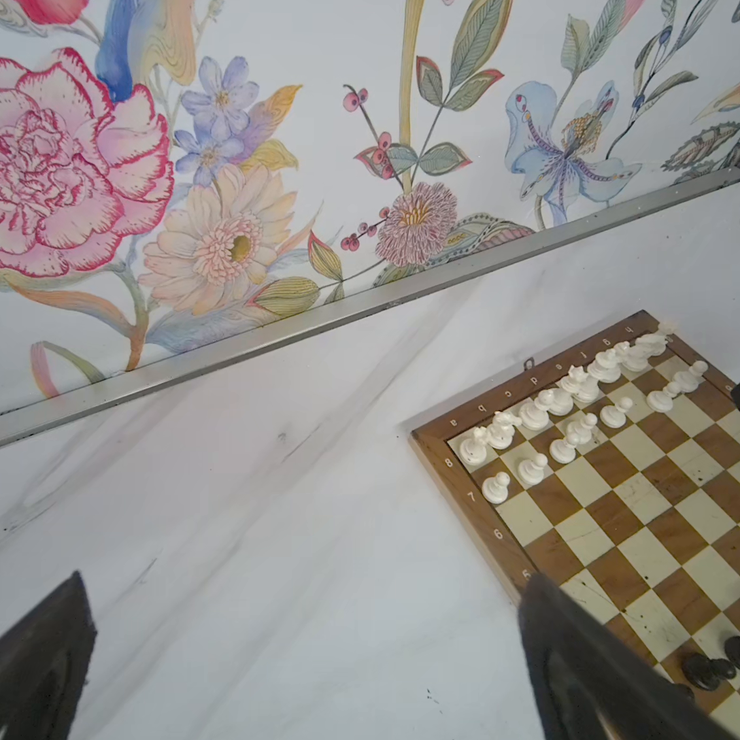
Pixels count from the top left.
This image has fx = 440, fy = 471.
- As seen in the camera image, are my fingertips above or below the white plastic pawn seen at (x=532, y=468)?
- Below
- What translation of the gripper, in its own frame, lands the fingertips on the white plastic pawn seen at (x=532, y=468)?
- 6.1 inches right, 4.3 inches down, 6.6 inches forward
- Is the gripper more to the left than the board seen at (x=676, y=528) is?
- Yes
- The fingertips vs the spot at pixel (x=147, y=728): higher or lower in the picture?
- Higher
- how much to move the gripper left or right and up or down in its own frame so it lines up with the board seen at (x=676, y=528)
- 9.3 inches right, 5.1 inches down
